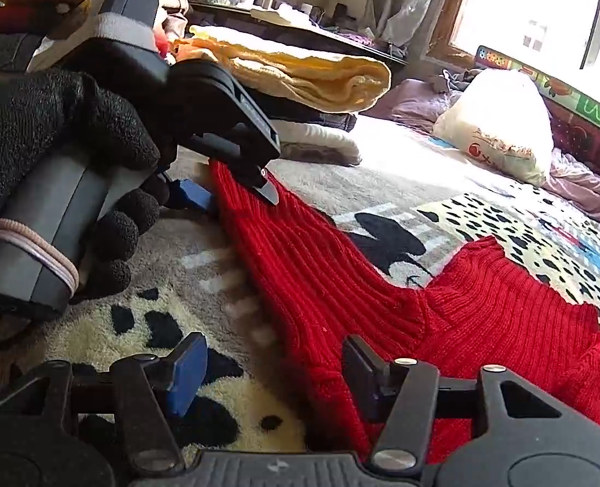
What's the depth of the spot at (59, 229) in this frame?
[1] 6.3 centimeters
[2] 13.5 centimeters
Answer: 2
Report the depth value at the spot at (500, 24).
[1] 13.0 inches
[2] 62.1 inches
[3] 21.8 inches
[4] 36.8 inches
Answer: 2
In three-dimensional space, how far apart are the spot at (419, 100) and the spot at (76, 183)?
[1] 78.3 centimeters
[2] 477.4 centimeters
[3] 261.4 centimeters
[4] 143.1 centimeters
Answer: 4
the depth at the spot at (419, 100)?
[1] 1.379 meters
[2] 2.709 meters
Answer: 1
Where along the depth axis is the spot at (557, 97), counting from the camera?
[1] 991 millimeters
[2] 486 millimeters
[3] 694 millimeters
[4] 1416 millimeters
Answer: 4
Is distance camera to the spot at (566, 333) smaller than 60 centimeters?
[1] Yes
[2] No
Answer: 1
